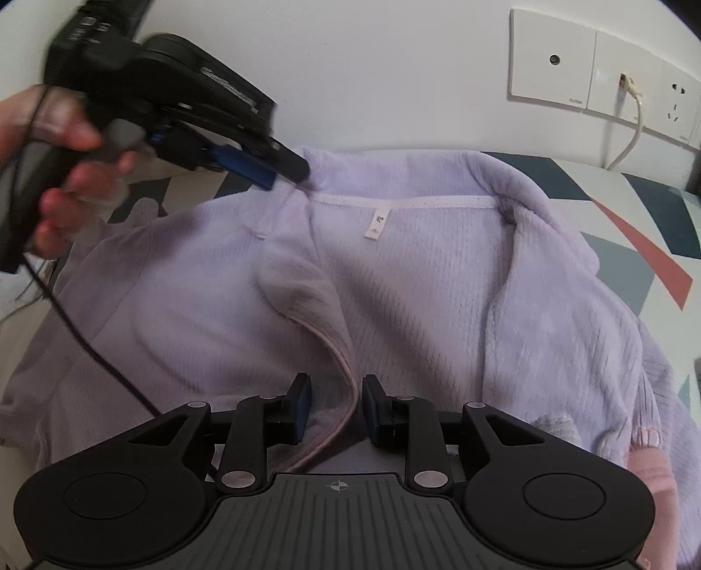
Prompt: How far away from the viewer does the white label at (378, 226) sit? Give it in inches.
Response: Somewhere near 9.4 in.

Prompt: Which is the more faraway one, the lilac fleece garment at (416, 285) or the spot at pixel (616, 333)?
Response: The lilac fleece garment at (416, 285) lies farther out.

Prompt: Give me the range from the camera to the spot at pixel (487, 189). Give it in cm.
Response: Its depth is about 22.4 cm.

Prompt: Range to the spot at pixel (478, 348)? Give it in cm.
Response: 17.9 cm or so.

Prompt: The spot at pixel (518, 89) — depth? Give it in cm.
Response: Maybe 22.4 cm.

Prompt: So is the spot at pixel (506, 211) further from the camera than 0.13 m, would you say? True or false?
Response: true

